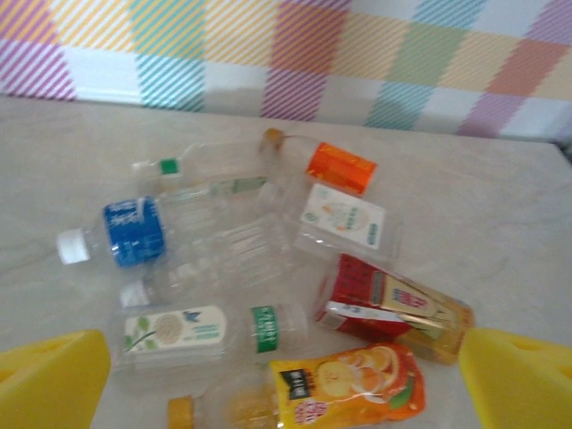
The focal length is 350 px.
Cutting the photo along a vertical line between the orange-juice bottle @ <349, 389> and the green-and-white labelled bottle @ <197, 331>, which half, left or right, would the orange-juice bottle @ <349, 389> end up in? Right
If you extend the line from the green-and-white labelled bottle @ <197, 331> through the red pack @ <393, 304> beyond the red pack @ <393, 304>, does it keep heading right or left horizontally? Right
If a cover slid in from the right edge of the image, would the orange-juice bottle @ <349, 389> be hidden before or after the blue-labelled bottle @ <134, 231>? Before
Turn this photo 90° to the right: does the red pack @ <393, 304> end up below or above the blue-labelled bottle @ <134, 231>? Below
